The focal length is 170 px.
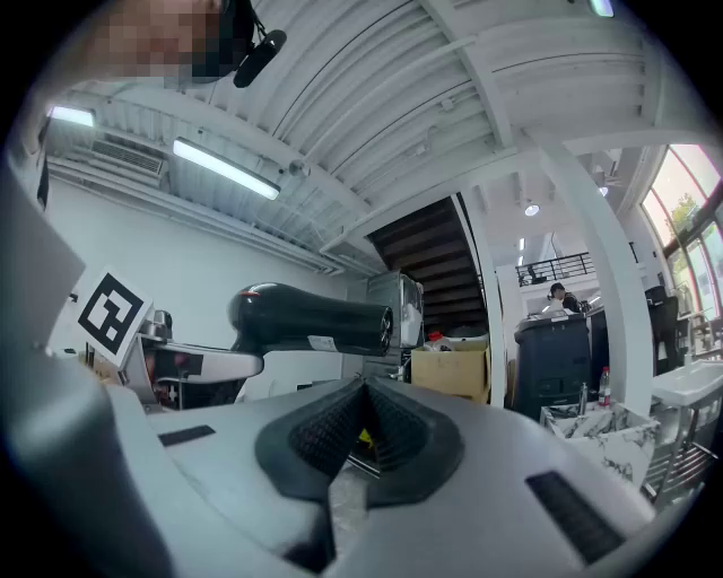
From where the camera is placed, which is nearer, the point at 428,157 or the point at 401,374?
the point at 401,374

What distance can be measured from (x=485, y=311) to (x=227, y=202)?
438.4 centimetres

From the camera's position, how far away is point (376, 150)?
4.659 ft

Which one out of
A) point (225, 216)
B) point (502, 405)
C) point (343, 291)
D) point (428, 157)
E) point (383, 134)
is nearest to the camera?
point (502, 405)

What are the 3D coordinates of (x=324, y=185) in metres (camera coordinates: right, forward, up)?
(-0.417, 1.670, 1.159)

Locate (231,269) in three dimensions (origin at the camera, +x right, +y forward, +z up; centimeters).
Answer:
(-207.1, 228.2, 34.9)

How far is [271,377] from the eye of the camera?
95.33 inches

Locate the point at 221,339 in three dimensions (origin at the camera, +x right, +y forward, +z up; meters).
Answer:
(-2.069, 2.041, -0.704)

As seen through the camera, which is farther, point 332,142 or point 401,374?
point 332,142

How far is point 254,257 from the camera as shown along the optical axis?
8.443 ft

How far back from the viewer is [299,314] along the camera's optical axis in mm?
164

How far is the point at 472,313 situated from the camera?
8.815 ft

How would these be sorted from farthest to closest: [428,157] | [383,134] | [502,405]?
[428,157] > [383,134] > [502,405]

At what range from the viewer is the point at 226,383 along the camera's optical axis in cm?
14.7

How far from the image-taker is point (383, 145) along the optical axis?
1.357 metres

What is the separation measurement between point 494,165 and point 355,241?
195.2 cm

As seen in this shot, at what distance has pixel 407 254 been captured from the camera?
101.19 inches

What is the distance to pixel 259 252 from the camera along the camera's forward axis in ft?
8.658

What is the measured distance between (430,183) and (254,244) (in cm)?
260.9

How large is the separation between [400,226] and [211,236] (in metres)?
2.881

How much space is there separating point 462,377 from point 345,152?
2.187 m

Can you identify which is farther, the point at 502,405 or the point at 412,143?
the point at 412,143

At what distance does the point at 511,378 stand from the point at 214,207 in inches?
180.80
